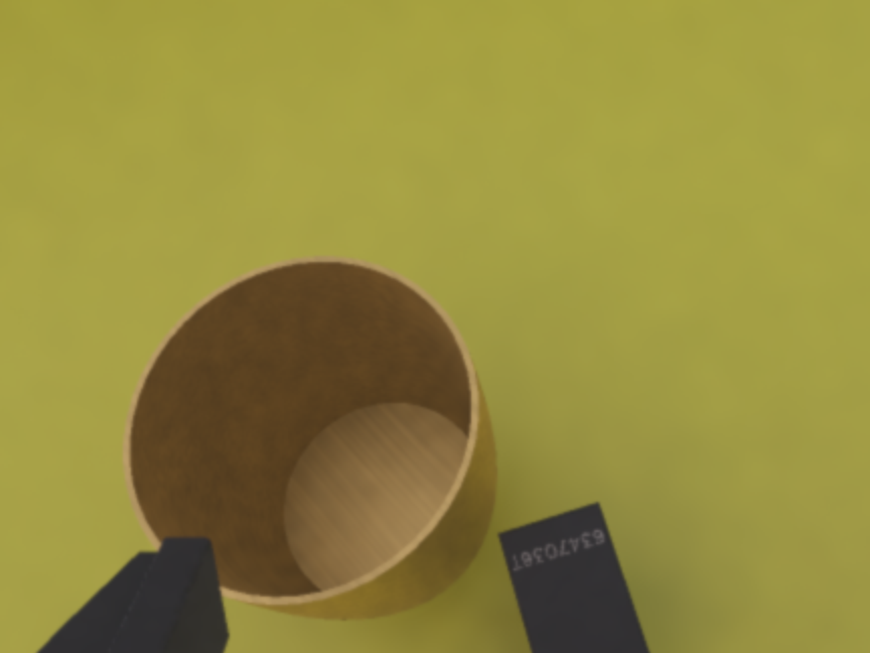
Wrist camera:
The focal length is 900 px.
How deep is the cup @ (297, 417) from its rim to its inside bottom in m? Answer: 0.06 m
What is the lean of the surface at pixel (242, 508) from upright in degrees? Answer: 8 degrees
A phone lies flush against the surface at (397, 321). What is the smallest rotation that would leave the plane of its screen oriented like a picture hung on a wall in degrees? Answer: 3 degrees
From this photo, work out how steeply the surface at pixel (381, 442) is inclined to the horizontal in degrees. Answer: 0 degrees
